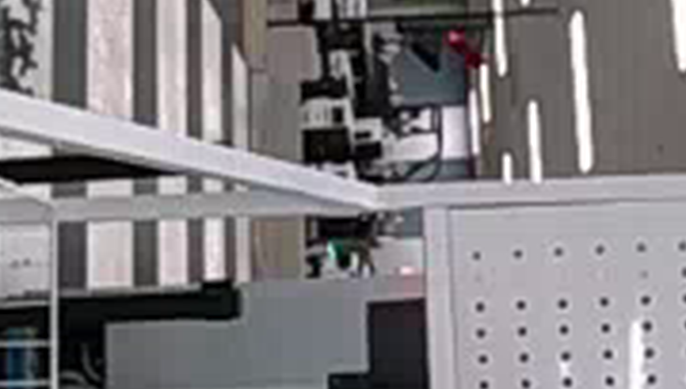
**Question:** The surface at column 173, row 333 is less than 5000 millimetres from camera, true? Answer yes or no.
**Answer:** yes

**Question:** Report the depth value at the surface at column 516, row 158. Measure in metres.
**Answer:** 6.650

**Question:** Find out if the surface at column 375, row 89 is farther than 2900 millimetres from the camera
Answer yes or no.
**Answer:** yes

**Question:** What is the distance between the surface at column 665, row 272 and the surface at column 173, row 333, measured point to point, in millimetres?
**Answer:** 1835

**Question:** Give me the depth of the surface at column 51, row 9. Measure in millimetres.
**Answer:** 2959

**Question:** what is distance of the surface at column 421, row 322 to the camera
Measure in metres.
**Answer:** 1.502

